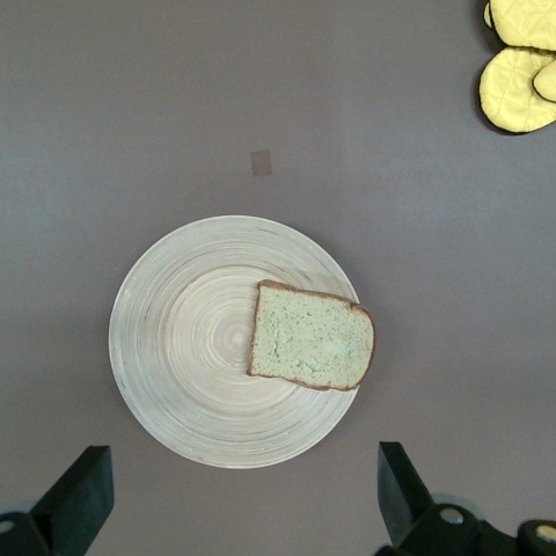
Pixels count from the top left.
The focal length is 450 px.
Tell me the along-axis distance from the gripper's tips to the plate at pixel x=183, y=309.
Options: 19.8 centimeters | 38.4 centimeters
38.4 centimeters
Which way is the bread at pixel x=312, y=336 from the gripper, left or right?
Options: left | right
right
Distance from the jaw tips to the bread at pixel x=312, y=336 along the approach axis?
Options: 34.7 centimeters | 65.7 centimeters
34.7 centimeters
